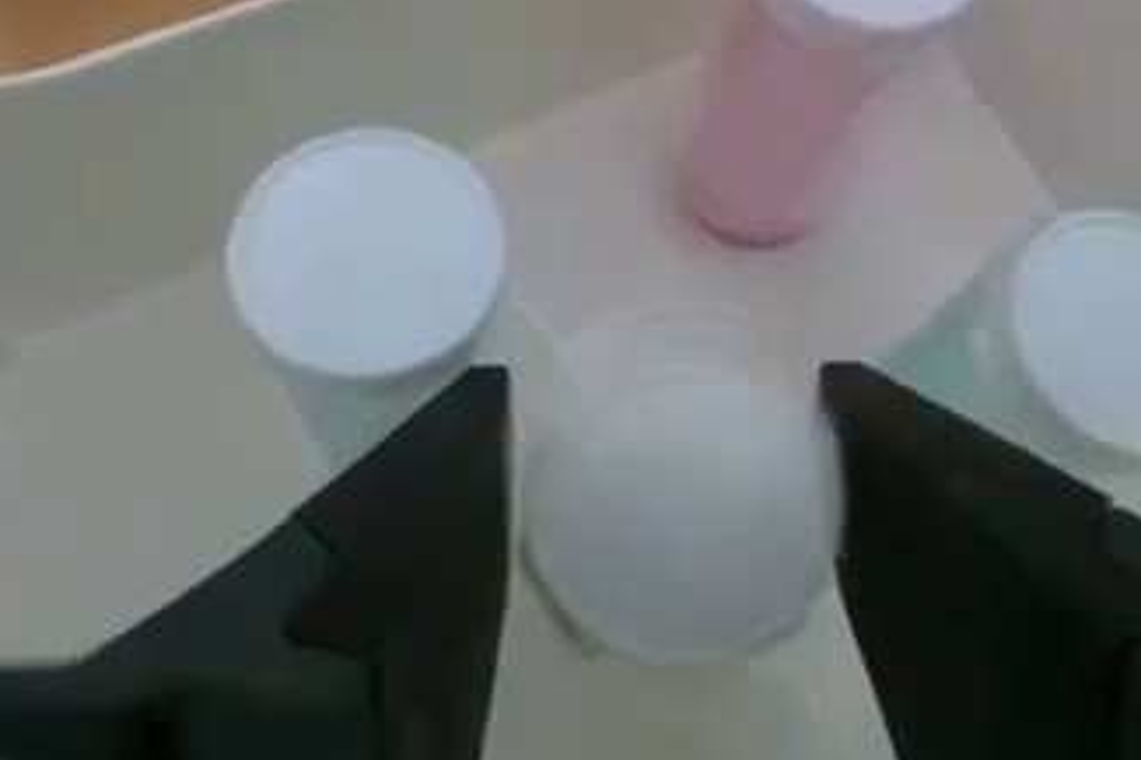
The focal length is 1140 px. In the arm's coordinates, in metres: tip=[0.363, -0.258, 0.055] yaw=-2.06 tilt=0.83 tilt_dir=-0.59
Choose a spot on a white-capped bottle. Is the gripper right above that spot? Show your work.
White-capped bottle: at (677, 492)
Spot straight below the gripper: (684, 427)
Offset right in the picture ~ -0.003 m
Offset up in the picture ~ -0.009 m
Picture right, in the arm's axes = (cos(yaw), sin(yaw)) = (cos(-2.06), sin(-2.06)) = (-0.470, -0.883)
Picture up, in the arm's axes = (-sin(yaw), cos(yaw)) = (0.883, -0.470)
Move = offset right * picture right + offset up * picture up = -0.003 * (-0.470, -0.883) + (-0.009) * (0.883, -0.470) = (-0.007, 0.007) m
Target = tip + move = (0.363, -0.258) + (-0.007, 0.007) = (0.356, -0.251) m
Length of the move = sqrt((-0.007)**2 + 0.007**2) = 0.010 m
Lined up (within 0.02 m)? 0.010 < 0.02, so yes
